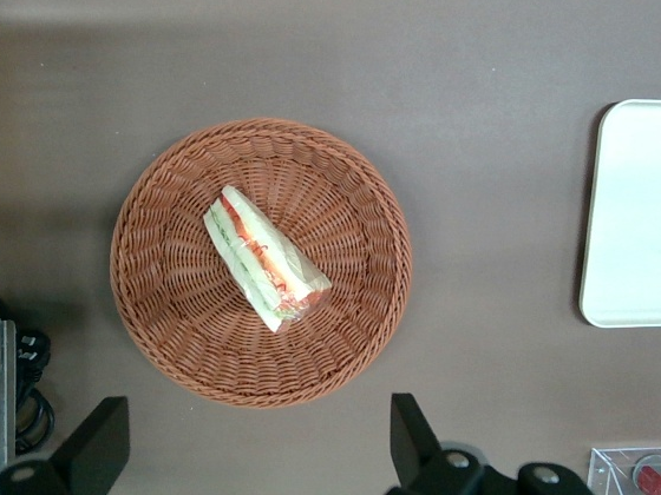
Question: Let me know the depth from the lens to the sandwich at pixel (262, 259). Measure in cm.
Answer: The estimated depth of the sandwich at pixel (262, 259) from the camera is 40.2 centimetres.

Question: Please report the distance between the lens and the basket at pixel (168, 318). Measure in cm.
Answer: The estimated depth of the basket at pixel (168, 318) from the camera is 48.1 centimetres.

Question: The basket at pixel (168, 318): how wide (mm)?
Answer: The estimated width of the basket at pixel (168, 318) is 291 millimetres.

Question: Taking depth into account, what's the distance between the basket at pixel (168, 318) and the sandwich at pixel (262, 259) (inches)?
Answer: The segment joining the basket at pixel (168, 318) and the sandwich at pixel (262, 259) has a length of 6.0 inches.

